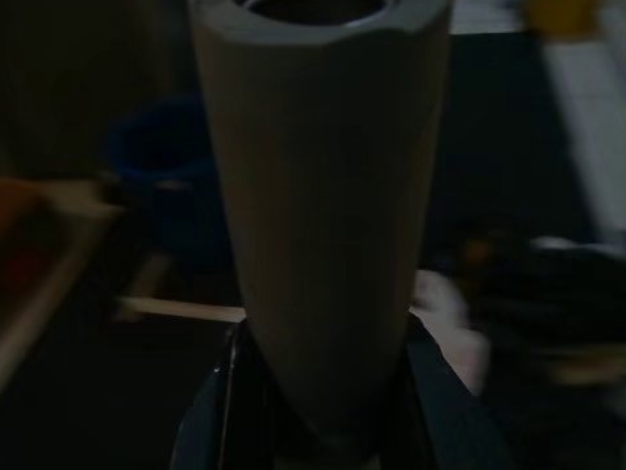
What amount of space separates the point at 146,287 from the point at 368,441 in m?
0.910

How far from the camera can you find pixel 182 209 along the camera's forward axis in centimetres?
85.2

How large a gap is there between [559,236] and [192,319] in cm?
64.0

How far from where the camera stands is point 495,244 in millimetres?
819

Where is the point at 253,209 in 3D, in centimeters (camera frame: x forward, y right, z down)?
(6.0, -0.7, -0.3)

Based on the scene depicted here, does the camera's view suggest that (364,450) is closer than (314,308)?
No

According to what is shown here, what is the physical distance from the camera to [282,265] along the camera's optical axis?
0.063m

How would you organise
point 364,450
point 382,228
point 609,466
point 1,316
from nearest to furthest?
point 382,228 → point 364,450 → point 609,466 → point 1,316

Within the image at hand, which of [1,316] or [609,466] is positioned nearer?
[609,466]

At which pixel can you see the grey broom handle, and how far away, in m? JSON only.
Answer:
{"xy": [316, 165], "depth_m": 0.055}

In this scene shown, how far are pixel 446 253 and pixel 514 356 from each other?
0.181m

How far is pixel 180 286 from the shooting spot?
0.937 meters

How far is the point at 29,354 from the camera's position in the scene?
859 mm

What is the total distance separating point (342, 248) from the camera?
2.39 inches

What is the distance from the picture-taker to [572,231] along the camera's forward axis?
95.9 cm

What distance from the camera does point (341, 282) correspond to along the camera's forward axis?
6.3cm

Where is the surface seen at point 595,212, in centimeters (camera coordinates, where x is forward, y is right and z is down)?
(98.9, 50.0, -4.1)

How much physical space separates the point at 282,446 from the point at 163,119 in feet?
3.101
